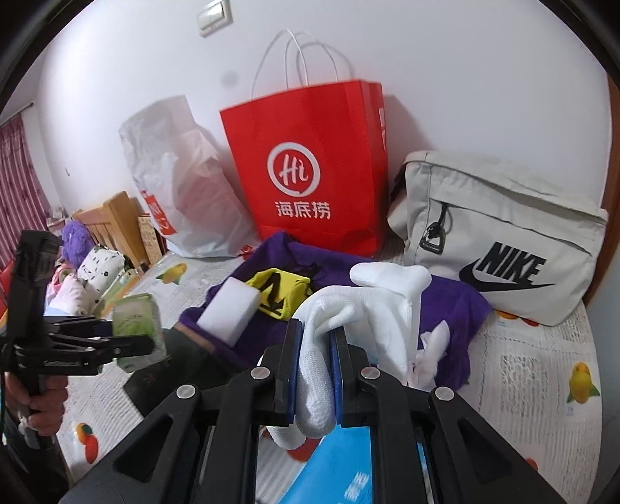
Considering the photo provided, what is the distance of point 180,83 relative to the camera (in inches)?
16.72

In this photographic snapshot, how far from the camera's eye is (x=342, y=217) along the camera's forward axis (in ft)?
1.15

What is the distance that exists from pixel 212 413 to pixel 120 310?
0.676 ft

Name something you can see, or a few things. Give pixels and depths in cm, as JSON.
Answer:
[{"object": "grey Nike pouch", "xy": [502, 237], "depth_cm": 21.6}, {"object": "white glove", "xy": [373, 312], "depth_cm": 11.7}]

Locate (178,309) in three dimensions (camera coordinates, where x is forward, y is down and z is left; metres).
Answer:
(0.367, 0.097, 0.230)

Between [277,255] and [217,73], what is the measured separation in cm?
42.0

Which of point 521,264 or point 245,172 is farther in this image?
point 245,172

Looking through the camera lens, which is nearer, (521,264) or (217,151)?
(521,264)

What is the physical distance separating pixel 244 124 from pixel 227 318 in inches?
10.94

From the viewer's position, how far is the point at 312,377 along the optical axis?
0.08 meters

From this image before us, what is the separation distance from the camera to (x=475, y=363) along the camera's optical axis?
8.16 inches

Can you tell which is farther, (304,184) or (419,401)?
(304,184)

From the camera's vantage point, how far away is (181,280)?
1.422ft

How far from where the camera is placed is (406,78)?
28.7cm

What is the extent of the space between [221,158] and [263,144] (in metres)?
0.23

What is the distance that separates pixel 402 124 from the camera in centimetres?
33.8

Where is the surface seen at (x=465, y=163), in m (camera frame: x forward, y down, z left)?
(0.233, -0.111, -0.187)

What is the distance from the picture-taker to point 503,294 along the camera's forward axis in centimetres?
22.9
